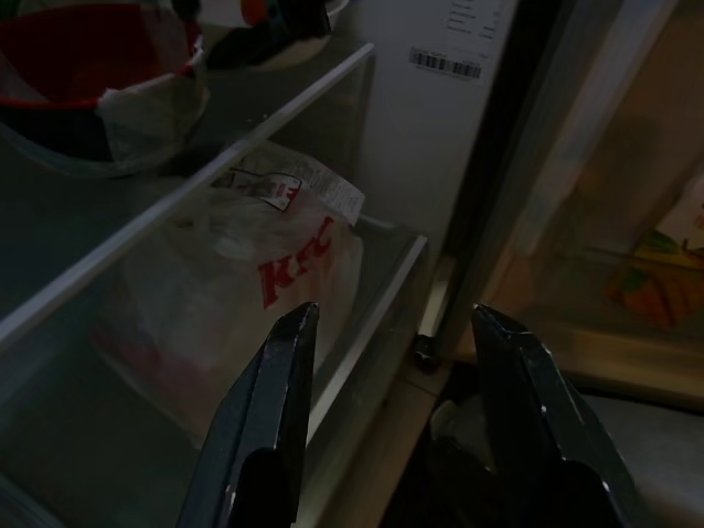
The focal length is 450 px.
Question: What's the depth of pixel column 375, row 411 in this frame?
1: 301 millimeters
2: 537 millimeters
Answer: 2

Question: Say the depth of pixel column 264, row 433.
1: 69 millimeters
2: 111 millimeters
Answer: 1

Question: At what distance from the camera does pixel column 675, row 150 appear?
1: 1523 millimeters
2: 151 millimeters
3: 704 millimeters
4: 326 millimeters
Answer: 4

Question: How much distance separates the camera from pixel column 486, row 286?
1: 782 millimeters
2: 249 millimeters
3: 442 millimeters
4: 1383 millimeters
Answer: 3

